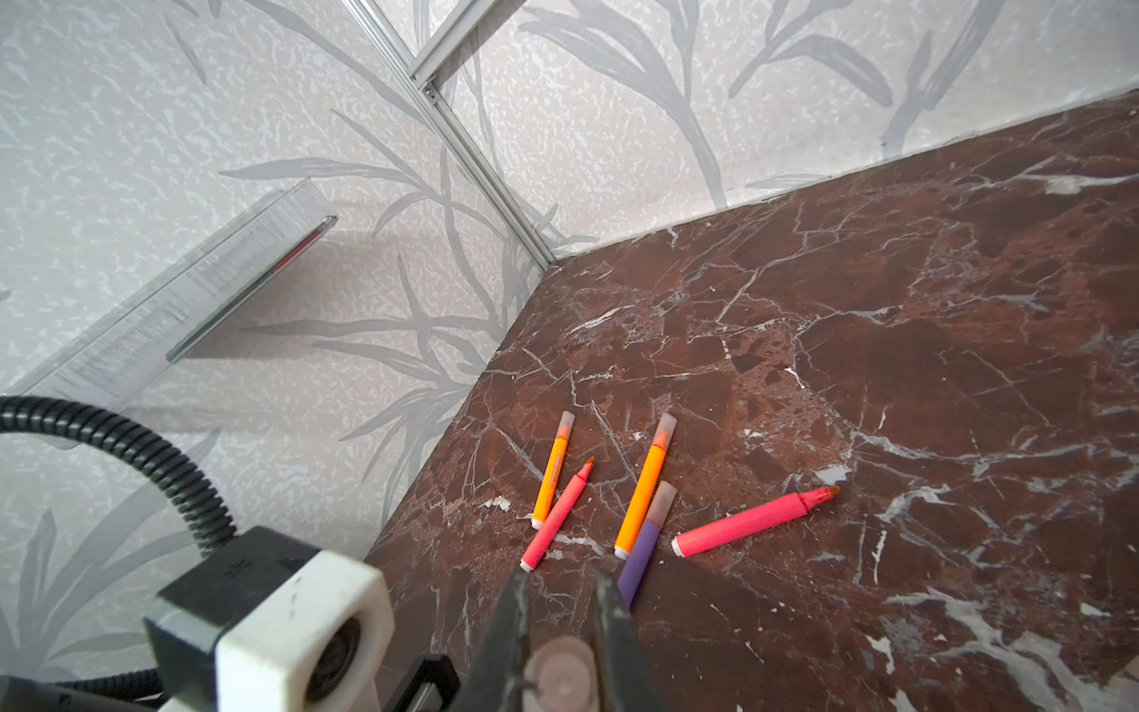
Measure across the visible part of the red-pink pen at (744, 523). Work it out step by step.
True size ≈ 12.3 cm
Edge pixels: (673, 550), (839, 489)
Apparent size = sqrt((839 - 673)^2 + (550 - 489)^2) = 177 px
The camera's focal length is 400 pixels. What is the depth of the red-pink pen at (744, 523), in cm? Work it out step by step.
Distance from the camera = focal length * true size / apparent size = 400 * 12.3 / 177 = 27.8 cm
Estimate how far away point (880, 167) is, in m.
0.451
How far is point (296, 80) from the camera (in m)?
0.594
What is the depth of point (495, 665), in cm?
6.3
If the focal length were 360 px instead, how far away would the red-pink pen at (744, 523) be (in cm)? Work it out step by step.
Distance from the camera = focal length * true size / apparent size = 360 * 12.3 / 177 = 25.0 cm
